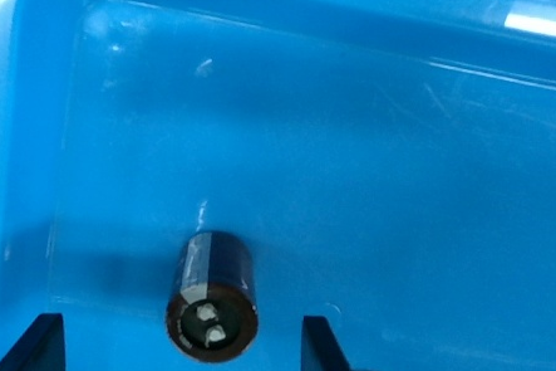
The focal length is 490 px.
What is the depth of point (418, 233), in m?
0.188
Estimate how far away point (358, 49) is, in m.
0.172
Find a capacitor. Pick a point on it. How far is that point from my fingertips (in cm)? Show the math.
Where the fingertips would meet: pixel (181, 350), depth ~ 16.4 cm
Capacitor: pixel (212, 317), depth ~ 15.5 cm
Ahead = object depth - fingertip depth = 15.5 - 16.4 = -0.9 cm
Right of the fingertips ~ 1.0 cm
Down from the fingertips ~ -1.4 cm
Total distance = sqrt(ahead**2 + right**2 + down**2) = sqrt((-0.9)**2 + 1.0**2 + (-1.4)**2) = 1.9 cm
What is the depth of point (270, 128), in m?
0.181
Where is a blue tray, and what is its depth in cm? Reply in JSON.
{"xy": [393, 126], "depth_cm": 17.9}
